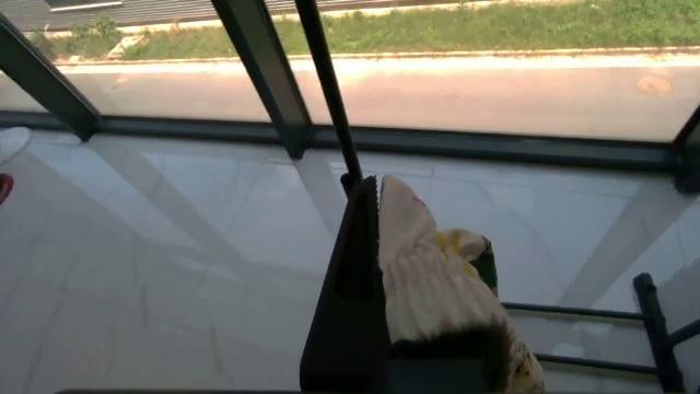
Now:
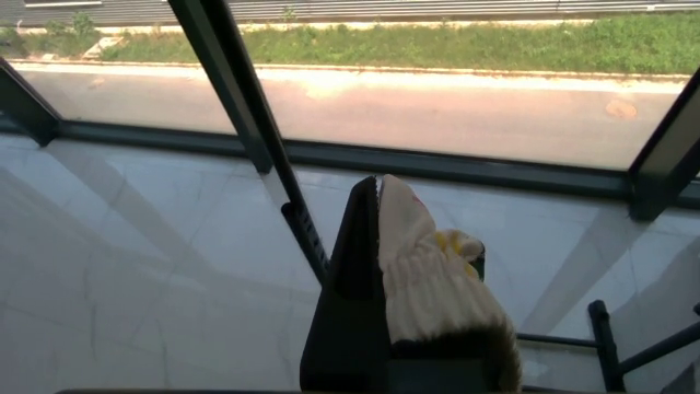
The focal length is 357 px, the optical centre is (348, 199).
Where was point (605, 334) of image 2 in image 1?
[652, 306]
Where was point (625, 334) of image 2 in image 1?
[673, 306]
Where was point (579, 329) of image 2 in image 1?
[623, 302]
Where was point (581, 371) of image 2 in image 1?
[627, 343]
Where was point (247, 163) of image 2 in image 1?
[280, 150]
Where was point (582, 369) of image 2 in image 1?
[628, 341]
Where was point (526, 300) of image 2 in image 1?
[567, 275]
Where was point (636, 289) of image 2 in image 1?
[683, 261]
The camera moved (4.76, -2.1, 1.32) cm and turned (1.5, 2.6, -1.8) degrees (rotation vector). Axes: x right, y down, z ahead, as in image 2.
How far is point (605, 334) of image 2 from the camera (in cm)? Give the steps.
In image 1: (652, 306)
Lens distortion: small
Without the rotation = (652, 306) rotated by (-1.5, -2.6, 1.8) degrees = (624, 321)
Disparity in x = 624 − 605 = 19 px
Pixels from centre = 624 − 348 = 276 px
Depth = (focal length × move right − pixels from centre × move ahead) ÷ disparity = (357 × 4.76 − 276 × 1.32) ÷ 19 = (1699.32 − 364.32) ÷ 19 = 1335 ÷ 19 = 70.3 cm
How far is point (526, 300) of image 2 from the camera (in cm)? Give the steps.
In image 1: (567, 275)
Lens distortion: small
Without the rotation = (567, 275) rotated by (-1.5, -2.6, 1.8) degrees = (544, 289)
Disparity in x = 544 − 526 = 18 px
Pixels from centre = 544 − 348 = 196 px
Depth = (focal length × move right − pixels from centre × move ahead) ÷ disparity = (357 × 4.76 − 196 × 1.32) ÷ 18 = (1699.32 − 258.72) ÷ 18 = 1440.6 ÷ 18 = 80.0 cm
